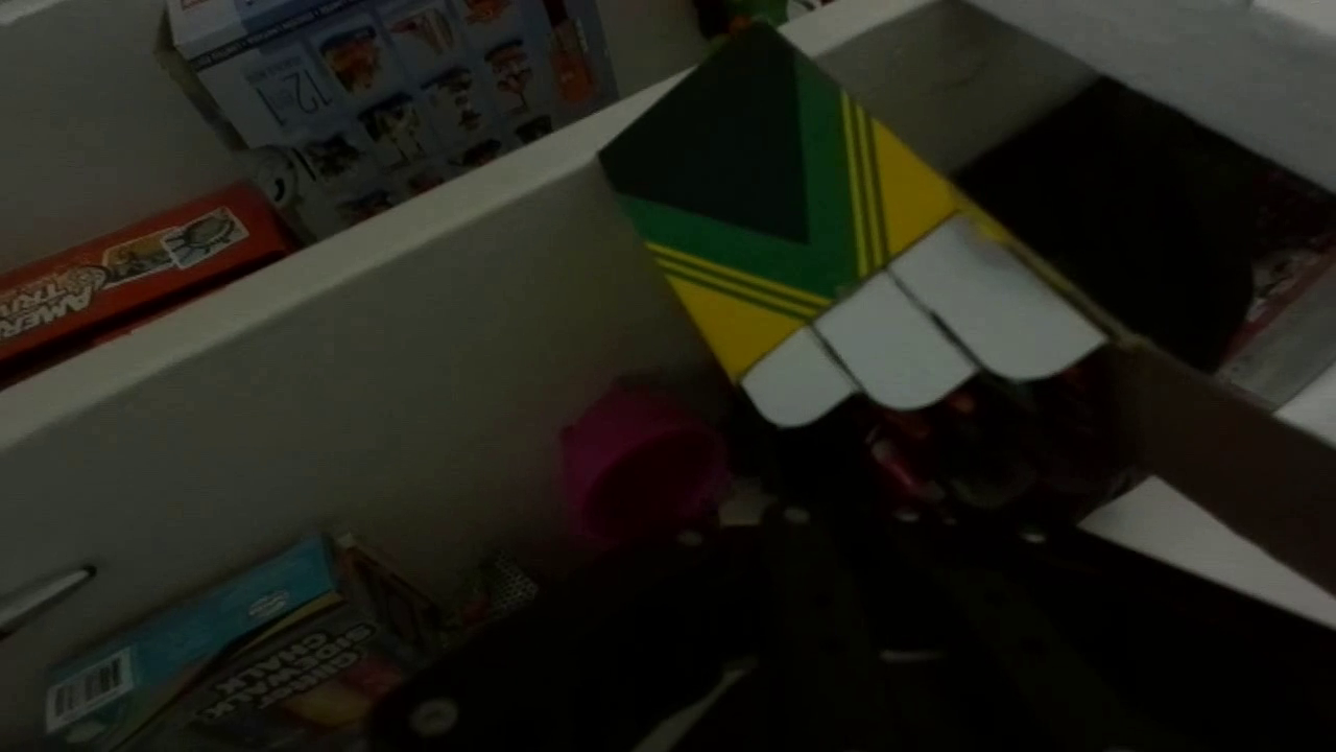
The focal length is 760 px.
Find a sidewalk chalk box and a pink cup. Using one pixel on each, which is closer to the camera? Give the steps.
Sidewalk chalk box: pixel (208, 658), depth ≈ 21.6 cm
Pink cup: pixel (625, 461), depth ≈ 25.9 cm
Depths: 21.6 < 25.9
Closer: sidewalk chalk box
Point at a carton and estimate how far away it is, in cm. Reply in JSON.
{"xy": [792, 198], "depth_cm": 17.4}
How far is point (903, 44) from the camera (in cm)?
22.4
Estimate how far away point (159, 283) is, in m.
0.39
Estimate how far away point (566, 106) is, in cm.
42.3
